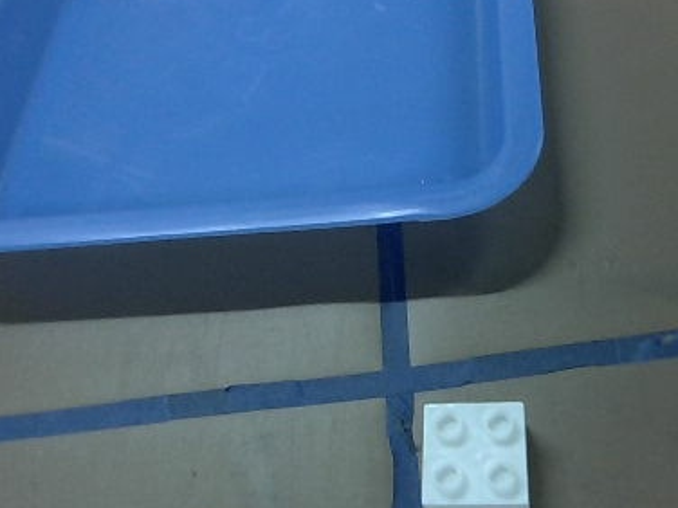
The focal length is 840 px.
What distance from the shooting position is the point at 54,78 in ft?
1.387

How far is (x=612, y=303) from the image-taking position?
28.9cm

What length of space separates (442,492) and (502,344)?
64 millimetres

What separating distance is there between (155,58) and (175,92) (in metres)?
0.028

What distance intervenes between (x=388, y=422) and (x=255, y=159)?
0.444ft

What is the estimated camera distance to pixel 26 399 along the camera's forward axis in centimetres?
32.5

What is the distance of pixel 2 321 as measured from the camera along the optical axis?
0.347 metres

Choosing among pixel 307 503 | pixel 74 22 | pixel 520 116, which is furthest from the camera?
pixel 74 22

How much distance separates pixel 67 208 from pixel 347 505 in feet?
0.604

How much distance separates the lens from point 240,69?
397mm

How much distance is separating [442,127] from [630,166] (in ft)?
0.260

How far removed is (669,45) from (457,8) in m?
0.099

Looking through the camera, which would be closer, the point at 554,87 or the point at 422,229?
the point at 422,229

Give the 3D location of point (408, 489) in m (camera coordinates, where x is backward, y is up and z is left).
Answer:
(-0.272, -0.076, -0.023)

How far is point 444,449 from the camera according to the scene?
25.5 cm

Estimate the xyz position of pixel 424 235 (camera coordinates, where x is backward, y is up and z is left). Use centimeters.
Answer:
(-32.3, 0.7, -3.3)

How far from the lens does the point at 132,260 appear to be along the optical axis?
1.147 ft

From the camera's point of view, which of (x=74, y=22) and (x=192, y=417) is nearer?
(x=192, y=417)

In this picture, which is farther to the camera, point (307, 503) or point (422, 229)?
point (422, 229)

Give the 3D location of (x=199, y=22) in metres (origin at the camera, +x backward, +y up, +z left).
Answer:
(-0.422, 0.115, 0.069)

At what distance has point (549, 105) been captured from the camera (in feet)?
1.129

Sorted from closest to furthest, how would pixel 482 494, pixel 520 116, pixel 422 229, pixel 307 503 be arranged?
pixel 482 494, pixel 307 503, pixel 520 116, pixel 422 229

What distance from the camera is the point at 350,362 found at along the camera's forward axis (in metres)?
0.302
